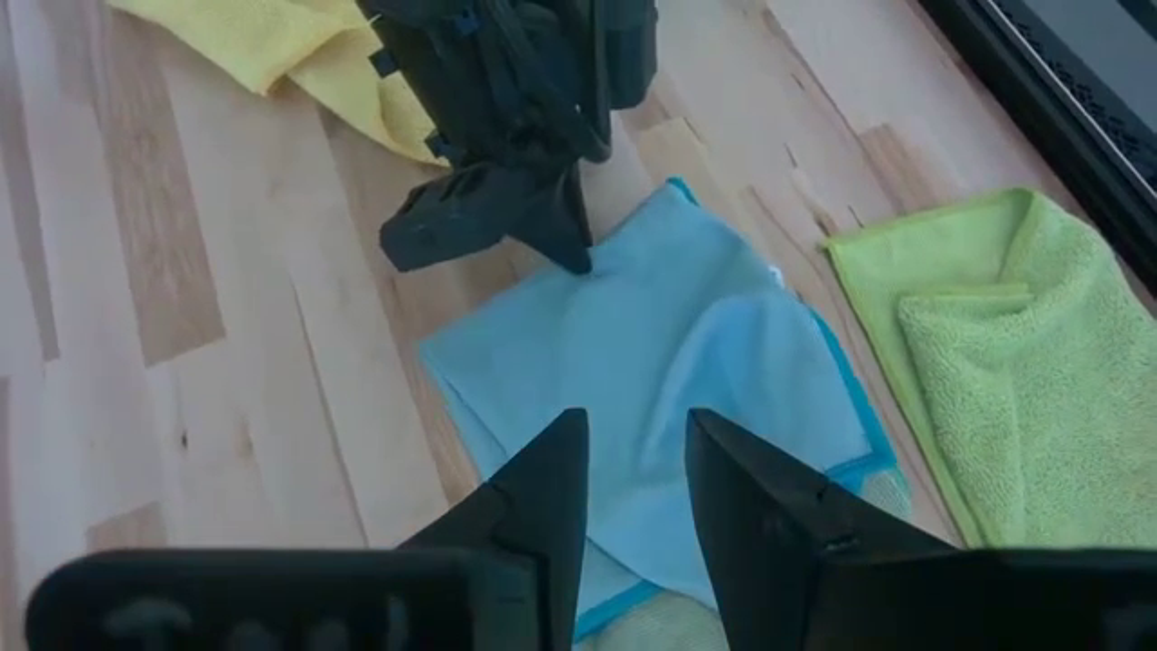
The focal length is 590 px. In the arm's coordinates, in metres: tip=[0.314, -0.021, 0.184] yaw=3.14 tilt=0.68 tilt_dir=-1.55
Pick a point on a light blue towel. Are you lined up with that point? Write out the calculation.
Light blue towel: pixel (673, 333)
Spot straight below the gripper: (608, 490)
Error right in the image: about 0.036 m
Error up in the image: about 0.082 m
Image right, in the arm's axes = (cos(yaw), sin(yaw)) = (cos(3.14), sin(3.14)) = (-1.000, 0.002)
Image up, in the arm's axes = (-sin(yaw), cos(yaw)) = (-0.002, -1.000)
Move = error right * image right + error up * image up = 0.036 * (-1.000, 0.002) + 0.082 * (-0.002, -1.000) = (-0.036, -0.082) m
New position = tip + move = (0.314, -0.021) + (-0.036, -0.082) = (0.278, -0.103) m
Distance to move = sqrt((-0.036)^2 + (-0.082)^2) = 0.090 m
Lined up (within 0.02 m)? 0.090 >= 0.02, so no
